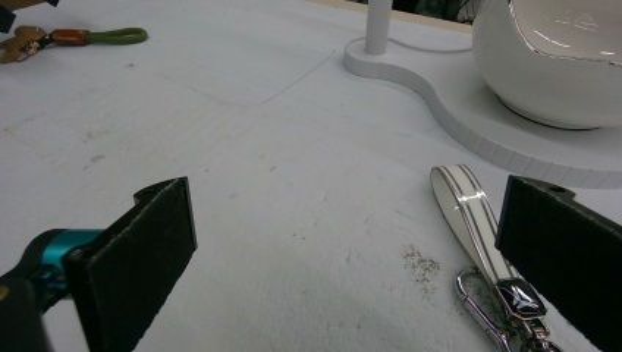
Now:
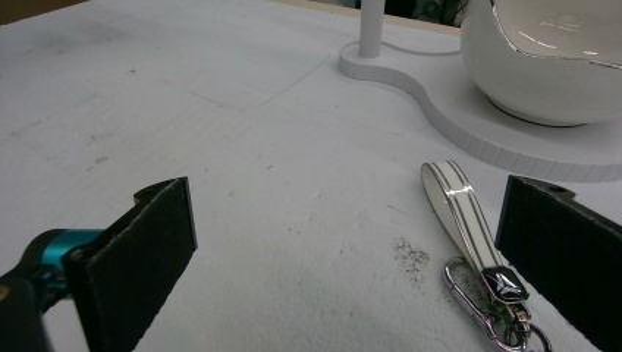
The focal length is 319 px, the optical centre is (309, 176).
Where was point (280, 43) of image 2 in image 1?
[283, 38]
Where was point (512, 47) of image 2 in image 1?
[530, 47]
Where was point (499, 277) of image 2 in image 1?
[515, 291]
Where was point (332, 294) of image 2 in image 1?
[339, 304]
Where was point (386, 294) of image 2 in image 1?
[395, 305]
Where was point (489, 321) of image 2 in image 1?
[504, 337]
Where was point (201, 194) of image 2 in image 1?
[202, 196]
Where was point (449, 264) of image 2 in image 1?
[461, 275]
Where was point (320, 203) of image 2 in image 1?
[325, 207]
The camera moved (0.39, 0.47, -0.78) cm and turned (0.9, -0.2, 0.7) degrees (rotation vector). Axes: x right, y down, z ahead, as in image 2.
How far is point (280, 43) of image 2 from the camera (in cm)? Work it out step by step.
In image 1: (283, 38)
Lens distortion: small
Corrected for the turn = (283, 38) rotated by (-0.9, 0.2, -0.7) degrees = (283, 44)
Disparity in x = 283 - 280 = 3 px, too small to triangulate
Depth ≈ 36.5 cm
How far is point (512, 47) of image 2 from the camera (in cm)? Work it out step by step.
In image 1: (530, 47)
Lens distortion: small
Corrected for the turn = (530, 47) rotated by (-0.9, 0.2, -0.7) degrees = (529, 50)
Disparity in x = 529 - 512 = 17 px
Pixels from centre = 529 - 309 = 220 px
Depth = (focal length * move right - pixels from centre * move ahead) / disparity = (319 * 0.39 - 220 * (-0.78)) / 17 = (124.41 - (-171.6)) / 17 = 296.01 / 17 = 17.4 cm
